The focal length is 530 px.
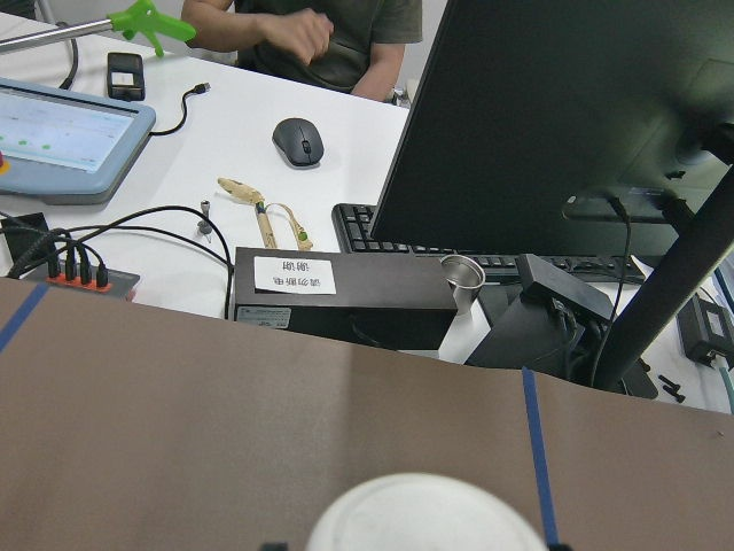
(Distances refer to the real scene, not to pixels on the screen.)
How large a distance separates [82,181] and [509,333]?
52.1 cm

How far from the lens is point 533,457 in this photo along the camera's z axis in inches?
15.71

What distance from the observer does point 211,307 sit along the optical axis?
57.0 cm

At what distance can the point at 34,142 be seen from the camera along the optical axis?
65.5cm

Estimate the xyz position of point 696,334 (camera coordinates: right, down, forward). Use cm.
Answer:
(41.6, 7.7, 67.1)

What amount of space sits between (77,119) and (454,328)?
567mm

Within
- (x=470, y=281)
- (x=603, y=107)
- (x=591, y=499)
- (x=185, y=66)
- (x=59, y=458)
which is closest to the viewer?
(x=59, y=458)

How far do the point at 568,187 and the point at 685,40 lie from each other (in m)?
0.140

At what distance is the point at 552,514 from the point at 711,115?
348 millimetres

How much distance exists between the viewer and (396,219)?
18.89 inches

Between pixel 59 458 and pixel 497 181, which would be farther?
pixel 497 181

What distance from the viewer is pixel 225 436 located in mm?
359

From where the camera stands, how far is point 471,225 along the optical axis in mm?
496

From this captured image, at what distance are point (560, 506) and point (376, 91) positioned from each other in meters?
1.049

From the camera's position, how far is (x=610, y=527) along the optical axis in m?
0.373

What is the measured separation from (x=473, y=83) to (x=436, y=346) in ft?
0.980

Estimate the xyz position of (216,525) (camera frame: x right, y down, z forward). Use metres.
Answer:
(-0.091, 0.151, 0.318)

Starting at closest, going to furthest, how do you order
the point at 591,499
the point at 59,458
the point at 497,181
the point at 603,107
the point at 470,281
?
1. the point at 59,458
2. the point at 591,499
3. the point at 603,107
4. the point at 497,181
5. the point at 470,281

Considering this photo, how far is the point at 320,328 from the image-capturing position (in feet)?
1.757

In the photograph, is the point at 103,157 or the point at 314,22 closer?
the point at 103,157

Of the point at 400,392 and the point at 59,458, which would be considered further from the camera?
the point at 400,392

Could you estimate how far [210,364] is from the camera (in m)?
0.397

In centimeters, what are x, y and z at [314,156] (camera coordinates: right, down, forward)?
(-8.1, -17.7, 80.0)
